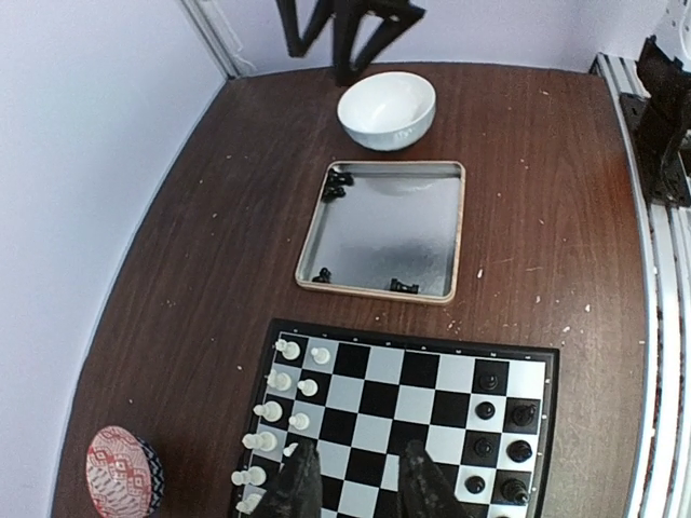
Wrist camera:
Input: If I'm looking through this camera, how far away is the small red-patterned bowl at (121, 473)? I need it in m. Digits only.
Output: 0.333
Input: What's the distance to the spot at (208, 174) from the camera position? I need it in m. Digits only.
Output: 0.530
Input: What's the distance from my viewpoint to the spot at (408, 57)? I need it in m. Digits only.
Output: 0.571
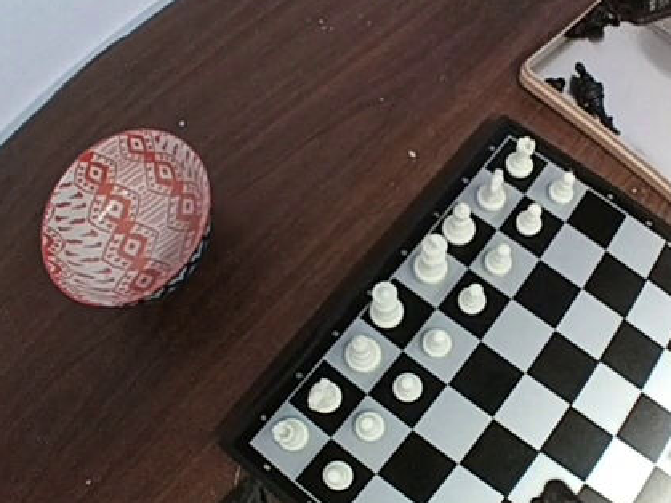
Input: If I'm looking through this camera, how far away is the red-and-white patterned bowl at (124, 218)? I need it in m. Digits only.
Output: 0.358
Input: What's the distance to the spot at (663, 370) from the camera position? I need it in m. Digits only.
Output: 0.271
Input: What's the distance from my viewpoint to the spot at (122, 197)? I need it in m. Digits only.
Output: 0.358
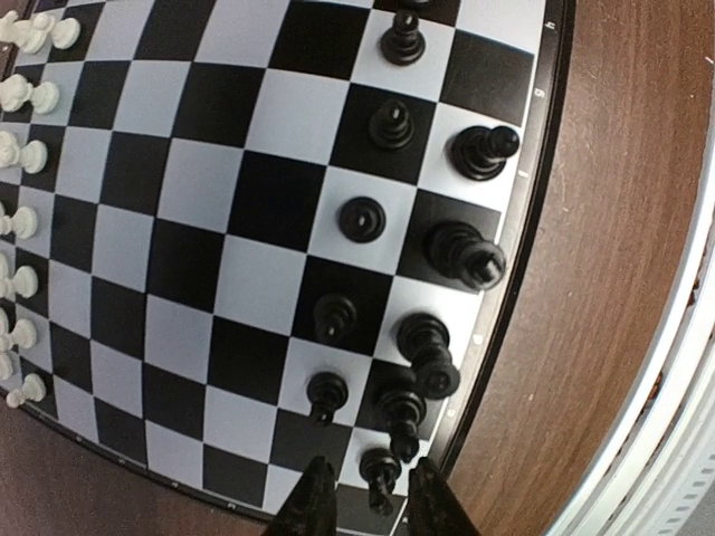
Input: If I'm looking through this camera, how far away is the spot at (273, 356)? I need it in m. Digits only.
Output: 0.138
Input: What's the distance to the spot at (670, 123) from the camera position? I need it in m. Digits only.
Output: 0.130
Input: What's the distance from my viewpoint to the spot at (216, 353)? I need it in m. Digits only.
Output: 0.139
